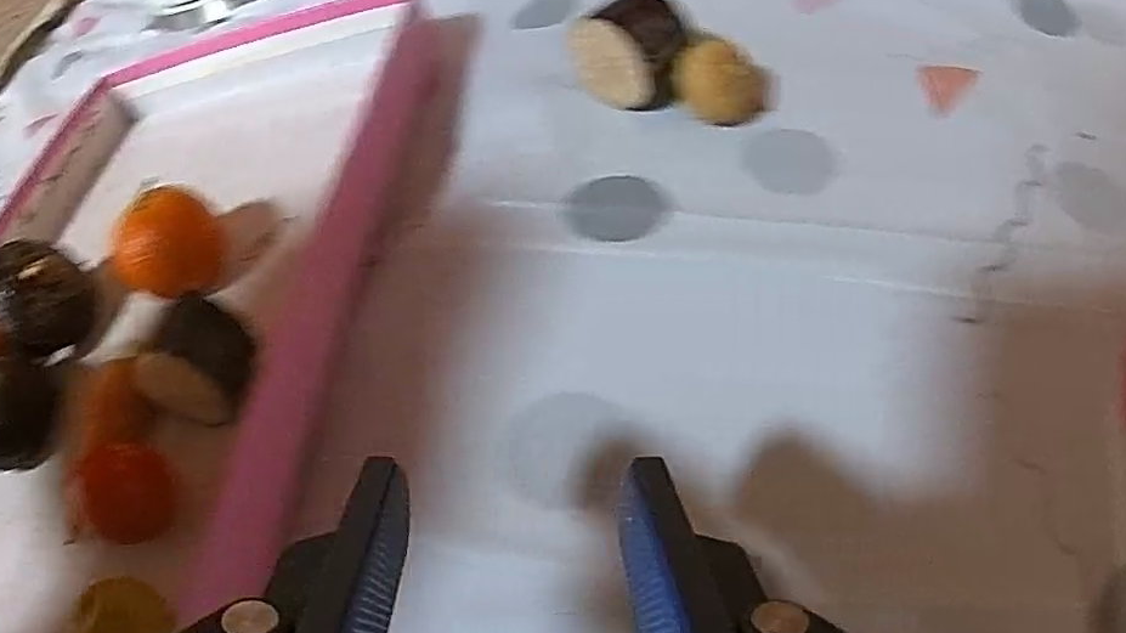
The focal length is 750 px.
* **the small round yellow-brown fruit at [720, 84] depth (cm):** 22.7
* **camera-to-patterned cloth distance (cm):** 16.2
